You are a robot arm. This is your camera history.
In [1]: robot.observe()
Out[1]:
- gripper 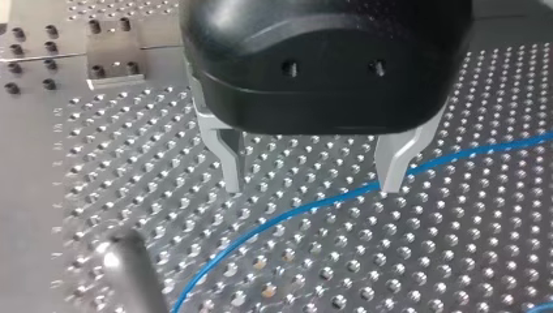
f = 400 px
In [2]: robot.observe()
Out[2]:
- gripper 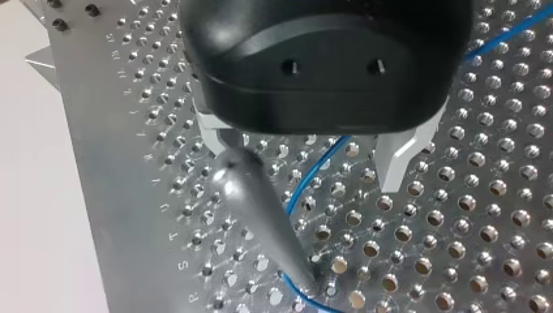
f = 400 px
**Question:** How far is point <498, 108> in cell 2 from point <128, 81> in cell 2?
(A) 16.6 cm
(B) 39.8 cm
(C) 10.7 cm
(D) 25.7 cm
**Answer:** D

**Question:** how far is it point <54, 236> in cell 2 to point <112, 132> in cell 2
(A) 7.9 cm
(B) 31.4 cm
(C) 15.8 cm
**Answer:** A

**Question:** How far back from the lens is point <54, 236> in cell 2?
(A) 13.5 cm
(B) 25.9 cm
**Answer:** B

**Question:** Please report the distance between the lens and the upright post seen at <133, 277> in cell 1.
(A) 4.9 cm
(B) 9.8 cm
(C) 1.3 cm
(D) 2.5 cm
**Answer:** B

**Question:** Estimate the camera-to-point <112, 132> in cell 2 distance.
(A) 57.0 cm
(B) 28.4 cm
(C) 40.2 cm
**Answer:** B

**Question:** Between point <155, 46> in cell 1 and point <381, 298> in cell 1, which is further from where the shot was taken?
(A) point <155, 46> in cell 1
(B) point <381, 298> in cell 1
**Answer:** A

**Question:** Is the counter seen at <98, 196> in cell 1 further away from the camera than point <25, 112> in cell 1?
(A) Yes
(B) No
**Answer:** B

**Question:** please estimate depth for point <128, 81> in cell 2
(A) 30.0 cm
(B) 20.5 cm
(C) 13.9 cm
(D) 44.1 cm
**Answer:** A

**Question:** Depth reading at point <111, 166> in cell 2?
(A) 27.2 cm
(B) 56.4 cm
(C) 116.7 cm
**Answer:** A

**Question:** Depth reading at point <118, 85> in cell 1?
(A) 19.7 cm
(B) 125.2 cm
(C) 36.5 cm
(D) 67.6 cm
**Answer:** C

